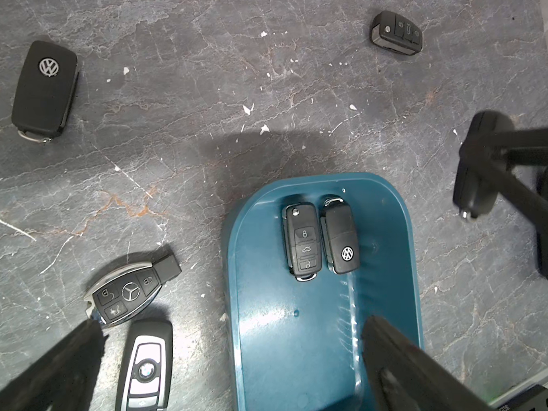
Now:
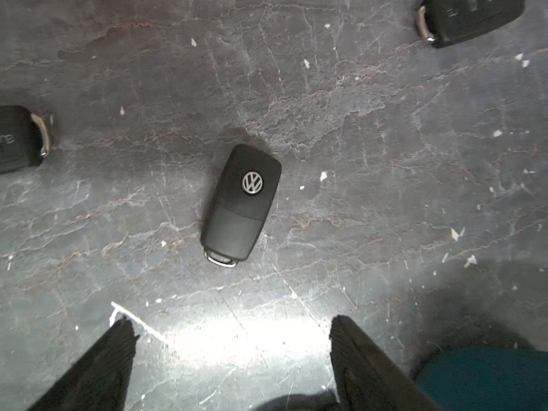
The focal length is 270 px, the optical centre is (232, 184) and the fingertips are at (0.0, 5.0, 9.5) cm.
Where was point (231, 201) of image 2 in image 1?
[31, 83]
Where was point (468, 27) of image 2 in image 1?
out of view
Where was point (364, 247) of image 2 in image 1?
[173, 124]
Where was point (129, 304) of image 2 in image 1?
out of view
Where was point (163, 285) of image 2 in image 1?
out of view
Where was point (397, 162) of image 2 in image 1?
[187, 57]
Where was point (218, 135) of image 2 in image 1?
[23, 41]
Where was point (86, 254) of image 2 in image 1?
out of view
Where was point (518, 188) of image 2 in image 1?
[288, 73]
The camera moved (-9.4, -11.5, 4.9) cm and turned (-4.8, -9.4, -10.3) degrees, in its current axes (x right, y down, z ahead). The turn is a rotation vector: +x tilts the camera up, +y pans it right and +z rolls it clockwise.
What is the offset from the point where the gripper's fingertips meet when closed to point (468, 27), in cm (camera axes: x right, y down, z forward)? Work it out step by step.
Match in image 1: out of view, so can't triangulate
Depth by eye ≈ 17.0 cm
Right of the camera ≈ 14.9 cm
Down from the camera ≈ -9.3 cm
Offset = (right, down, depth) - fingertips = (14.9, -9.3, 17.0) - (0.0, 5.0, 9.5) = (14.9, -14.3, 7.5) cm
If I closed now, would that point be between the fingertips? no
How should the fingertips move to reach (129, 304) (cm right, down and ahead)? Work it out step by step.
Match in image 1: out of view, so can't triangulate
Depth by eye ≈ 16.9 cm
Right of the camera ≈ -6.4 cm
Down from the camera ≈ 7.0 cm
Offset = (right, down, depth) - fingertips = (-6.4, 7.0, 16.9) - (0.0, 5.0, 9.5) = (-6.4, 2.0, 7.4) cm
If I closed now, would that point be between the fingertips? no
